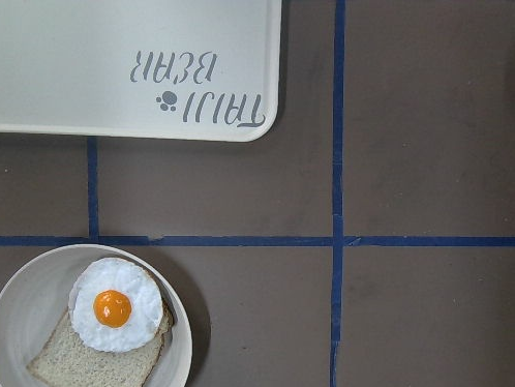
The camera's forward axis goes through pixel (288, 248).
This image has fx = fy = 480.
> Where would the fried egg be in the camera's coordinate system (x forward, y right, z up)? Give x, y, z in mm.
454, -163, -49
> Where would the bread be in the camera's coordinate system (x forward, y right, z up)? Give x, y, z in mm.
473, -182, -132
